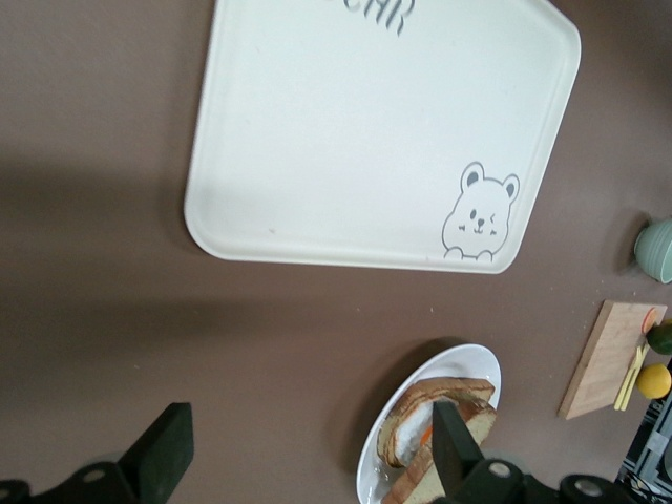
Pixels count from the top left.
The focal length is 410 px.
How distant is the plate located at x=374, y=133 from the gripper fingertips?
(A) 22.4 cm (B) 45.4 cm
A
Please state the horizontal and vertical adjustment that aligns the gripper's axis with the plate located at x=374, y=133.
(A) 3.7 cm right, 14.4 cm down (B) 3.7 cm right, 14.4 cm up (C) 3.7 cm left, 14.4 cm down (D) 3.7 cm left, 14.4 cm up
B
